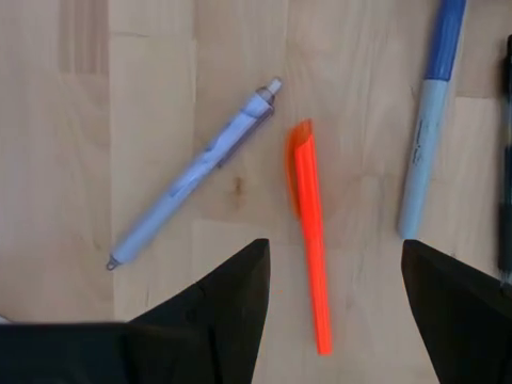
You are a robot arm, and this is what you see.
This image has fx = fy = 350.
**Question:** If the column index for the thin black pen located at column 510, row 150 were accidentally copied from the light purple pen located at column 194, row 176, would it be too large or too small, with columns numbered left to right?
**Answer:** too small

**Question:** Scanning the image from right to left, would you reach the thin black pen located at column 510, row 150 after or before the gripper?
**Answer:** before

